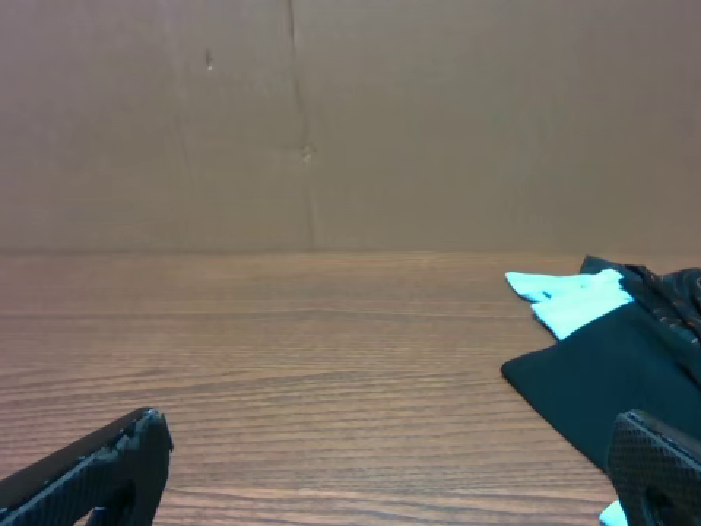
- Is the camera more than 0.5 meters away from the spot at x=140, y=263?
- Yes
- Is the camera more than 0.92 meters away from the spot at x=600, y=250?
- No
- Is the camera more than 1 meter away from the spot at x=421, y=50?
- No
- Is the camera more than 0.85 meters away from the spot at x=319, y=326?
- No
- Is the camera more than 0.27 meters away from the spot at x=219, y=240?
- Yes
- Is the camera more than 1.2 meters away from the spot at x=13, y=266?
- No
